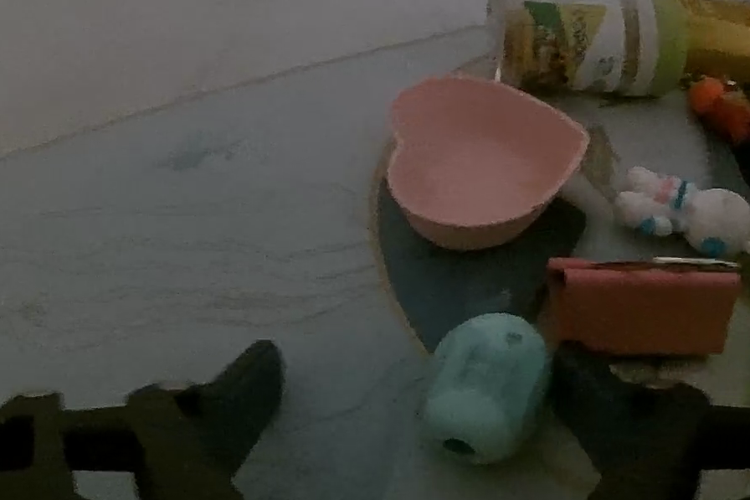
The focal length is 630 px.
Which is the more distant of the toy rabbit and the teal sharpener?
the toy rabbit

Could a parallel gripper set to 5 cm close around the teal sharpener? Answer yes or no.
yes

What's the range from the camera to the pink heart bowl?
19.7 cm

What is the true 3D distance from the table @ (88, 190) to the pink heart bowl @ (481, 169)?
14.0 cm

